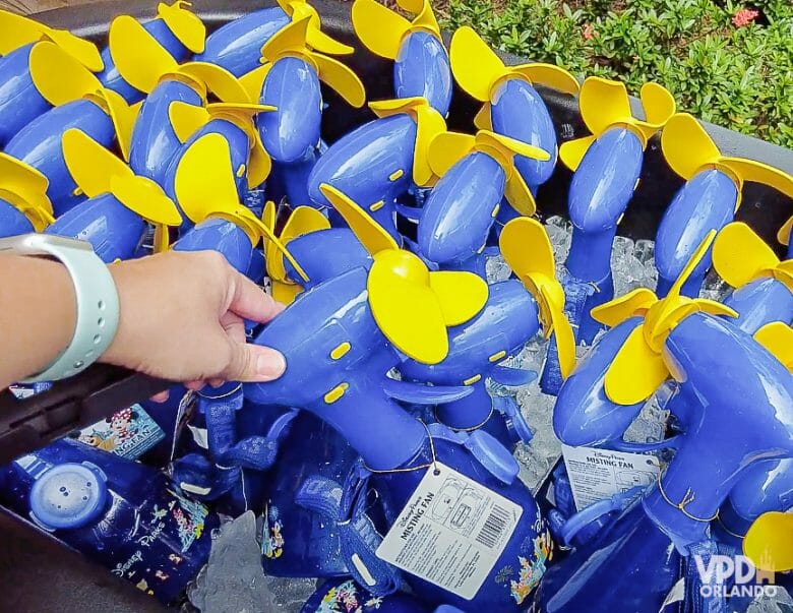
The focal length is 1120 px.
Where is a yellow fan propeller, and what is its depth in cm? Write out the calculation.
Position in the image: (411, 289)
Opposite edges: (323, 185), (447, 354)
Apparent span = sqrt((447 - 323)**2 + (354 - 185)**2) = 210 px
Actual span ~ 11.0 cm
Depth = focal length * actual span / apparent span = 1120 * 11.0 / 210 = 58.7 cm
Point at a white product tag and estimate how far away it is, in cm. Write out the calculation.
Position in the image: (450, 532)
Opposite edges: (389, 562), (510, 500)
Apparent span = sqrt((510 - 389)**2 + (562 - 500)**2) = 136 px
Actual span ~ 7.9 cm
Depth = focal length * actual span / apparent span = 1120 * 7.9 / 136 = 65.1 cm
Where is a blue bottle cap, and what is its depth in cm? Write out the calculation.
Position in the image: (68, 496)
Opposite edges: (31, 511), (105, 480)
Apparent span = sqrt((105 - 31)**2 + (511 - 480)**2) = 80 px
Actual span ~ 4.7 cm
Depth = focal length * actual span / apparent span = 1120 * 4.7 / 80 = 65.8 cm
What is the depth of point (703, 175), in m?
0.692
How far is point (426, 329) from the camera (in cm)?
58.2
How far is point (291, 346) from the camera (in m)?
0.582
